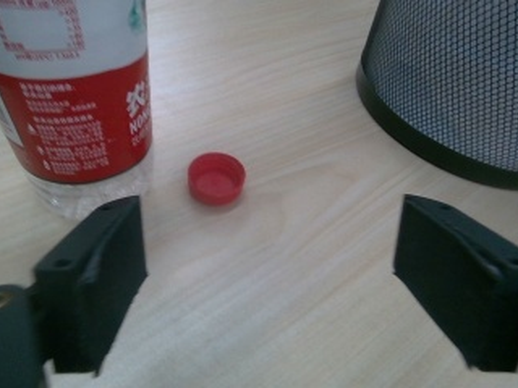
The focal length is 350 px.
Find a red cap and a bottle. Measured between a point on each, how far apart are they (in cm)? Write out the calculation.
Red cap: pixel (216, 168), depth ≈ 21.1 cm
Bottle: pixel (55, 52), depth ≈ 10.7 cm
Difference across the image ≈ 5.2 cm
Depth difference = 21.1 - 10.7 = 10.4 cm
Total distance = sqrt(difference across the image^2 + depth difference^2) = sqrt(5.2^2 + 10.4^2) = 11.6 cm
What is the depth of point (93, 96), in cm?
12.4
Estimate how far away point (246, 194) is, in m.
0.207
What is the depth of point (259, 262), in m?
0.182
